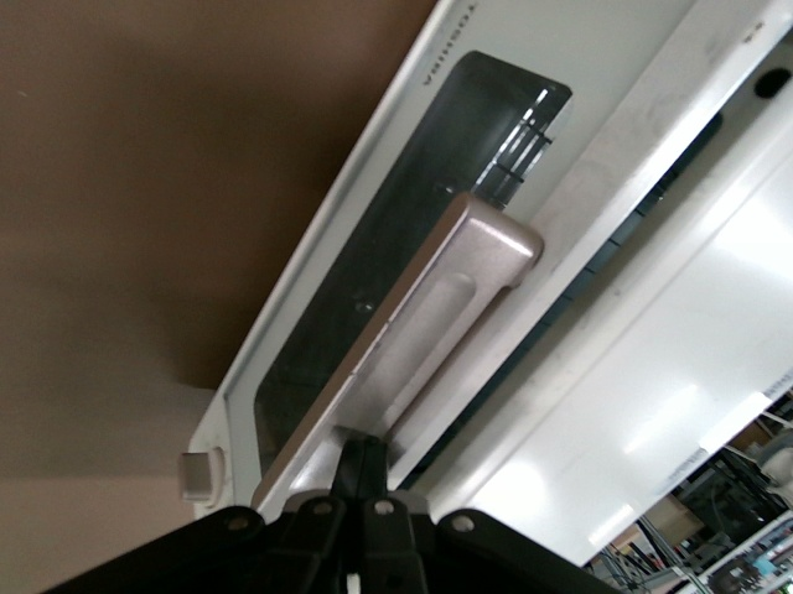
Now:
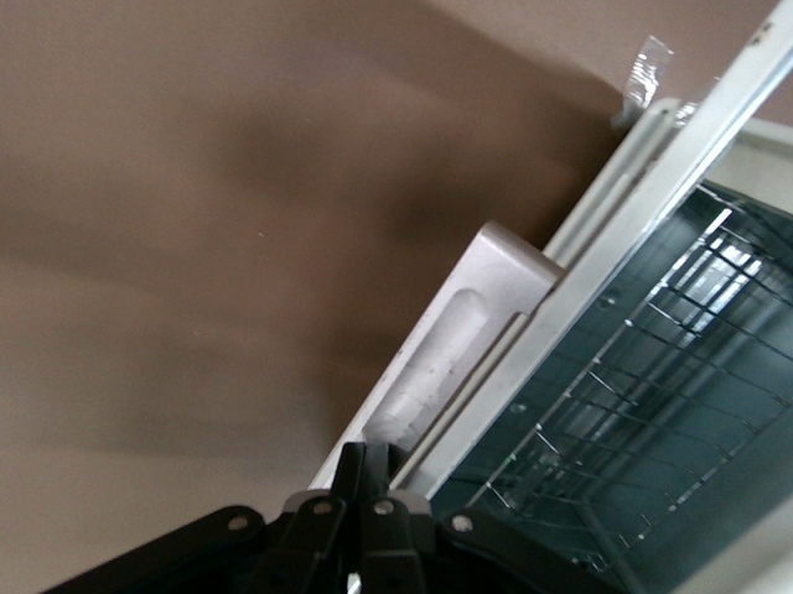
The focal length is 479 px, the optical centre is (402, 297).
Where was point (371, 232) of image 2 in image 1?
[169, 99]
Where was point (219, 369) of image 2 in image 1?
[4, 265]
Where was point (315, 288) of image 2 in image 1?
[111, 167]
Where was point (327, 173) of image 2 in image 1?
[97, 17]
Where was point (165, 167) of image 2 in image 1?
out of view
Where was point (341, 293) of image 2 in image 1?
[146, 175]
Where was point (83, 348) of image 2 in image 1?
out of view
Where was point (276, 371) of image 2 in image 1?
[82, 268]
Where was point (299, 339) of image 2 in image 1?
[103, 230]
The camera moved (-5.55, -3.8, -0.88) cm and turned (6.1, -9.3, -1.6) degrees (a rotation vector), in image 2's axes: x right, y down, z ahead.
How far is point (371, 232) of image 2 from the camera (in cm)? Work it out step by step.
Same point in image 1: (169, 99)
Lens distortion: small
Corrected for the turn = (169, 99) rotated by (-6.1, 9.3, 1.6) degrees = (270, 161)
Disparity in x = 270 - 371 = -101 px
Pixels from centre = 270 - 402 = -132 px
Depth = (focal length * move right - pixels from centre * move ahead) / disparity = (479 * (-5.55) - (-132) * (-0.88)) / (-101) = (-2658.45 - 116.16) / (-101) = -2774.61 / (-101) = 27.5 cm
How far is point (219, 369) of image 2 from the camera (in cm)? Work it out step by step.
Same point in image 1: (4, 265)
Lens distortion: small
Corrected for the turn = (4, 265) rotated by (-6.1, 9.3, 1.6) degrees = (122, 308)
Disparity in x = 122 - 219 = -97 px
Pixels from centre = 122 - 402 = -280 px
Depth = (focal length * move right - pixels from centre * move ahead) / disparity = (479 * (-5.55) - (-280) * (-0.88)) / (-97) = (-2658.45 - 246.4) / (-97) = -2904.85 / (-97) = 29.9 cm
